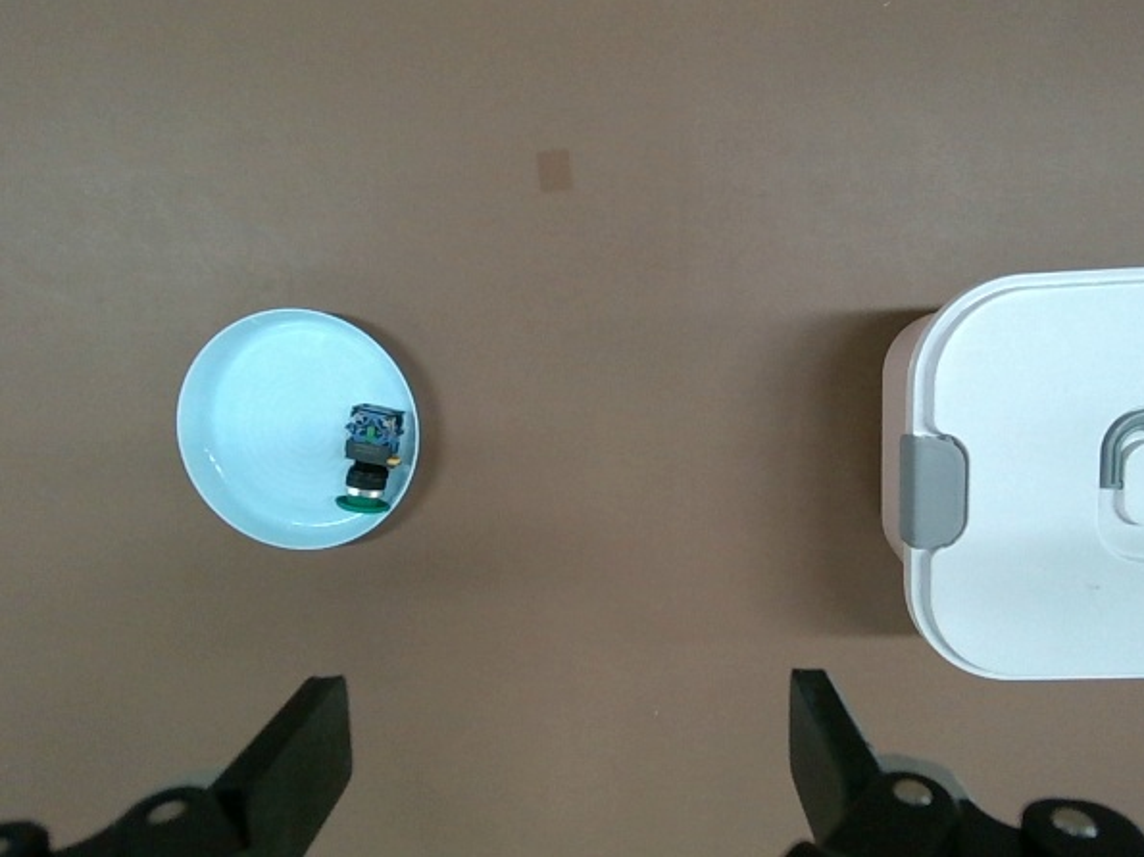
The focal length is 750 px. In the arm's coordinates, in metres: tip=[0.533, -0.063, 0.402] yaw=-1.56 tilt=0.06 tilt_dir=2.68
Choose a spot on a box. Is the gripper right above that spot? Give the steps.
Box: at (1077, 492)
Going straight down, the gripper lands at: (623, 408)
Error right in the picture ≈ 0.261 m
Error up in the picture ≈ -0.029 m
Picture right, in the arm's axes = (cos(yaw), sin(yaw)) = (cos(-1.56), sin(-1.56)) = (0.011, -1.000)
Picture up, in the arm's axes = (-sin(yaw), cos(yaw)) = (1.000, 0.011)
Move = error right * picture right + error up * picture up = 0.261 * (0.011, -1.000) + (-0.029) * (1.000, 0.011) = (-0.026, -0.261) m
Target = tip + move = (0.533, -0.063) + (-0.026, -0.261) = (0.507, -0.324) m
Distance to move = sqrt((-0.026)^2 + (-0.261)^2) = 0.262 m
Lined up (within 0.02 m)? 0.262 >= 0.02, so no
